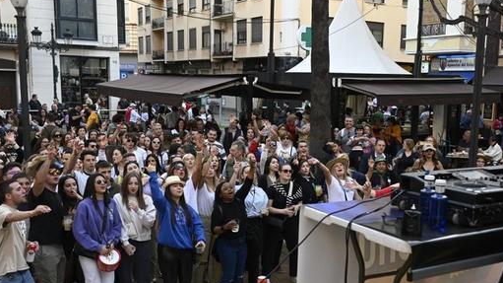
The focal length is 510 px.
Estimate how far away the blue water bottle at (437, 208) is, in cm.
263.5
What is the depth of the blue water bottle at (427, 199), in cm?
267.8
